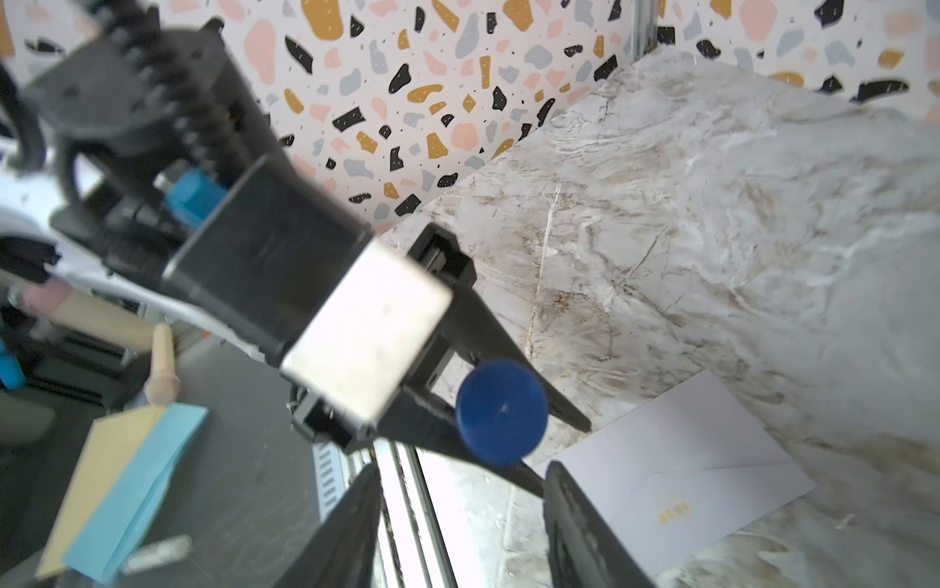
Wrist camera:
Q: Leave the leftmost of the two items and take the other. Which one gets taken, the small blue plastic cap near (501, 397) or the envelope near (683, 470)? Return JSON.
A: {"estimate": "the envelope"}
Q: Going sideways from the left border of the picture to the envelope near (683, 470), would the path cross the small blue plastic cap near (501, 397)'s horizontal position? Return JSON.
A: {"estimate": "yes"}
